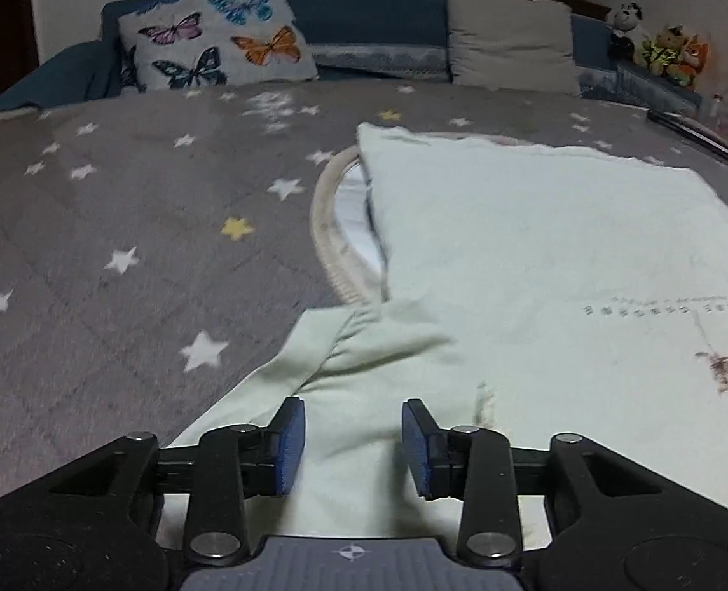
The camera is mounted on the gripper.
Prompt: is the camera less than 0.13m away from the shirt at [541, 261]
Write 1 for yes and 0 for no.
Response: 0

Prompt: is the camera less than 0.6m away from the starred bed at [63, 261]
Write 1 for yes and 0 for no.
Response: 1

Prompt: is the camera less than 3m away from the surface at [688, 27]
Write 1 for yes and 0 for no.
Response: 1

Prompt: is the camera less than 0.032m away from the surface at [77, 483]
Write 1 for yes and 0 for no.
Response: 0

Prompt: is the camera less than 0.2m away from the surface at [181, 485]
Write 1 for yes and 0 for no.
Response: 1

